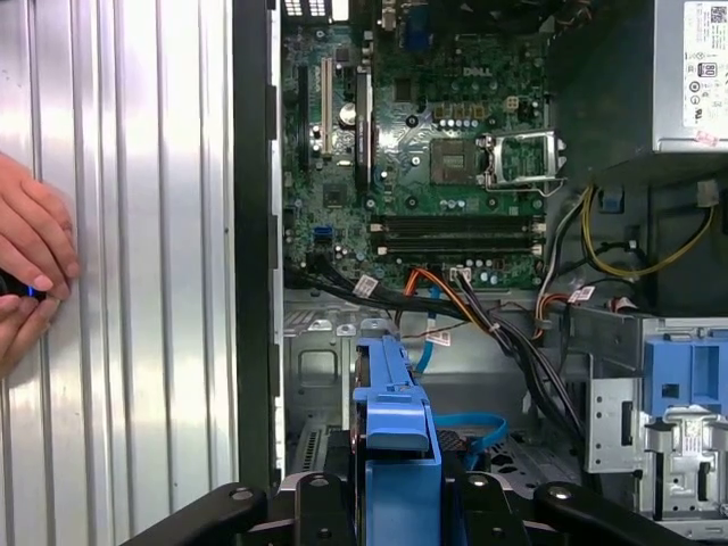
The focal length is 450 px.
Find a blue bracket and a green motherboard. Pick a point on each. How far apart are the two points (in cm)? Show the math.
Blue bracket: pixel (403, 480), depth ≈ 12.6 cm
Green motherboard: pixel (400, 209), depth ≈ 41.9 cm
Difference in the image plane ≈ 12.2 cm
Depth difference = 41.9 - 12.6 = 29.3 cm
Total distance = sqrt(difference in the image plane^2 + depth difference^2) = sqrt(12.2^2 + 29.3^2) = 31.7 cm
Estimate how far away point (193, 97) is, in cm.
43.0
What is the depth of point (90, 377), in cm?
43.5
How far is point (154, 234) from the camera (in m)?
0.43
